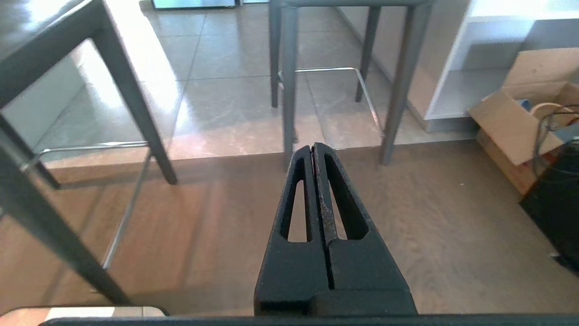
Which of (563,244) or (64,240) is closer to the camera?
(64,240)

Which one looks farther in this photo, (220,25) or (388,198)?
(220,25)

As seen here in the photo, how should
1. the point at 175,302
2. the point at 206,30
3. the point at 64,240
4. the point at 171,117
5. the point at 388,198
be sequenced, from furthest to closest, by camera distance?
1. the point at 206,30
2. the point at 171,117
3. the point at 388,198
4. the point at 175,302
5. the point at 64,240

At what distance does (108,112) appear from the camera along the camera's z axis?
1.240m

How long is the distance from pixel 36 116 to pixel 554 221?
5.766 feet

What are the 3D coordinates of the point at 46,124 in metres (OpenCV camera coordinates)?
(-0.974, -0.162, 1.146)

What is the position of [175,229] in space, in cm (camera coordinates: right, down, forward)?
(-33.7, 18.6, 84.2)

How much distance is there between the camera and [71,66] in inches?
51.45

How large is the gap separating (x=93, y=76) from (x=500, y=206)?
1.835m

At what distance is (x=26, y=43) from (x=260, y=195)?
65.5cm

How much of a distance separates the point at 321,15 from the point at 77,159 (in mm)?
1801

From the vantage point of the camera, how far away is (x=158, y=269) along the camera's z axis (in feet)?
2.490

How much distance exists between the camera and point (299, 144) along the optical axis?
1.116 metres

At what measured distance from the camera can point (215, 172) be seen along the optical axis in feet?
3.283

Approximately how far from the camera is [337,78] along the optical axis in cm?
147.1

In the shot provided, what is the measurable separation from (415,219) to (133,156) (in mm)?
976

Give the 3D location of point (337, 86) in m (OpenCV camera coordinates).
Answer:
(0.221, -0.385, 1.420)

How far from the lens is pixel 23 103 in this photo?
3.432 feet

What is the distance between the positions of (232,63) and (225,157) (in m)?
0.748

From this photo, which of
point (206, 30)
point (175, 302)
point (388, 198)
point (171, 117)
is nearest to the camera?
point (175, 302)

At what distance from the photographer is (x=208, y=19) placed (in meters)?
2.038

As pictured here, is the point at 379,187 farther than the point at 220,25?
No

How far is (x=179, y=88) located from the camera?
1390mm
